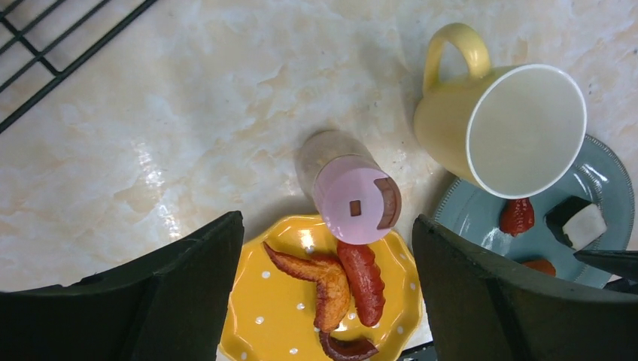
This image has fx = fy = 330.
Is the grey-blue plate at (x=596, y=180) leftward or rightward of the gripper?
Easy: right.
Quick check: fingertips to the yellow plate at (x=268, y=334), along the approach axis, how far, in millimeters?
That'd be 7 millimeters.
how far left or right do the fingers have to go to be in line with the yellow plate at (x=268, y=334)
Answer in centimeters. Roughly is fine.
5 centimeters left or so.
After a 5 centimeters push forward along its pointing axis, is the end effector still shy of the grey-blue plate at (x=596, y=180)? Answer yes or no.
yes
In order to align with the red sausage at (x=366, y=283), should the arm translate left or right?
Right!
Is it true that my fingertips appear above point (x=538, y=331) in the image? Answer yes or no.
Yes.
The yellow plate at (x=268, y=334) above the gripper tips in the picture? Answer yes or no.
No.
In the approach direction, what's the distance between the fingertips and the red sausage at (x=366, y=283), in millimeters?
I'd say 32 millimeters.
